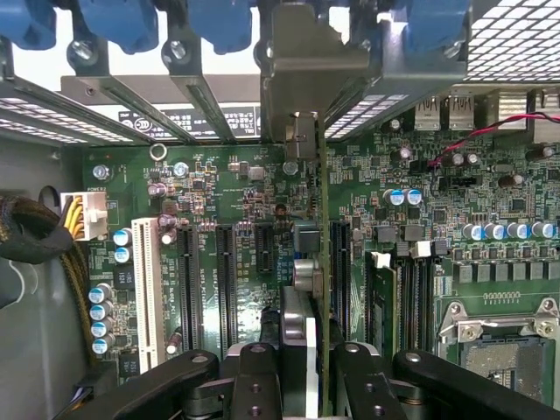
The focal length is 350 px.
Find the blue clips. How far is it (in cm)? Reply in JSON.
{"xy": [220, 21], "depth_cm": 6.6}
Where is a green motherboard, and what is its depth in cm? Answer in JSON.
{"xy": [246, 201], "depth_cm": 18.5}
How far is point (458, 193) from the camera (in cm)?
19.1
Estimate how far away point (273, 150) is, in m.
0.184
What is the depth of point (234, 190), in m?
0.185
